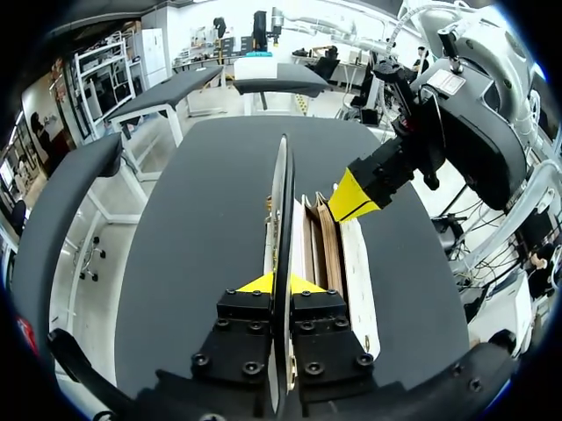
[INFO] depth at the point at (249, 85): 1135 mm
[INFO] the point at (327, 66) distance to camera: 2910 mm
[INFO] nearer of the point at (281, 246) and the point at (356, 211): The point at (281, 246)
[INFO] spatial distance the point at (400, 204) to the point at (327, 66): 3909 mm
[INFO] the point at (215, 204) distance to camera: 367 mm
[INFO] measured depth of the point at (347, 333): 61 mm
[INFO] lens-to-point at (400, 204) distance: 392 mm
